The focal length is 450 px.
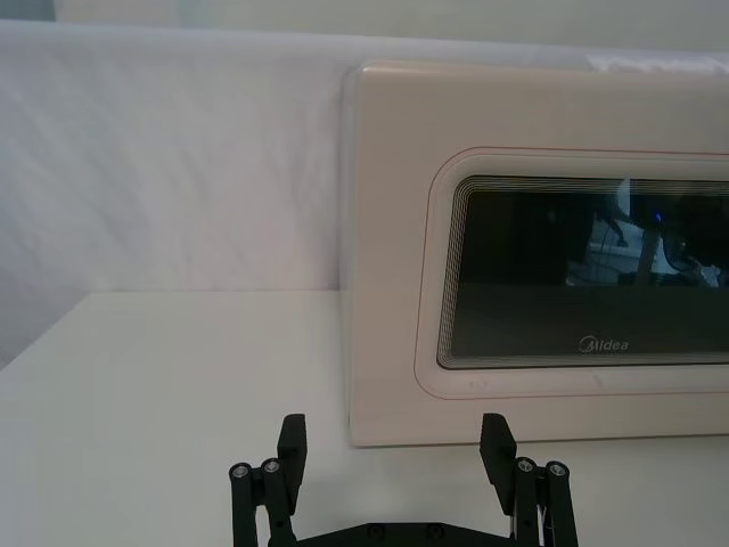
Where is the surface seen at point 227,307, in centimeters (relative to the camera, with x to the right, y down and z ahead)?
(-16.4, 3.8, 52.4)

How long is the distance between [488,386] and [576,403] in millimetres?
68

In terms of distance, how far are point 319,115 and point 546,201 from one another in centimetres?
31.8

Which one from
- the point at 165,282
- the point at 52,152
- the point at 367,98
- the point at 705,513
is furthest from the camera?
the point at 165,282

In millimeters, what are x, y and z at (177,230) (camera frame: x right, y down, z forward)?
(-226, -51, 531)

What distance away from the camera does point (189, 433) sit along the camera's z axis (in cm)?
33.7

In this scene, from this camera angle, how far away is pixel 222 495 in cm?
29.0

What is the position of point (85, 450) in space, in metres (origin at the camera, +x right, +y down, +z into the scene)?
(-0.200, 0.125, 0.317)

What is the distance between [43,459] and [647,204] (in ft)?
1.38

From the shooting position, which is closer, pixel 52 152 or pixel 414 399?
pixel 414 399

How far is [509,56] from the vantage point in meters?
0.49

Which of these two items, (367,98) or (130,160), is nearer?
(367,98)

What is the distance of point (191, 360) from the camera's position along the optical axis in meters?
0.42

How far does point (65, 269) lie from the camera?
0.53 m

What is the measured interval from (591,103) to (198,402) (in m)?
0.35

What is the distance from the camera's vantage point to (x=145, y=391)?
1.242ft

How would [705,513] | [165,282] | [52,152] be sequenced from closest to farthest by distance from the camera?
[705,513] < [52,152] < [165,282]

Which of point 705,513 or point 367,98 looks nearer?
point 367,98

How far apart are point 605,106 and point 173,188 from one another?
44.3cm

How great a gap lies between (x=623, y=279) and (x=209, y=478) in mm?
299

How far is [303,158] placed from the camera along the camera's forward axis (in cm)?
51.3

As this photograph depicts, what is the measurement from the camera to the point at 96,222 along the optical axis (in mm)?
515

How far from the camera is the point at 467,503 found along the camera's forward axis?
0.28m
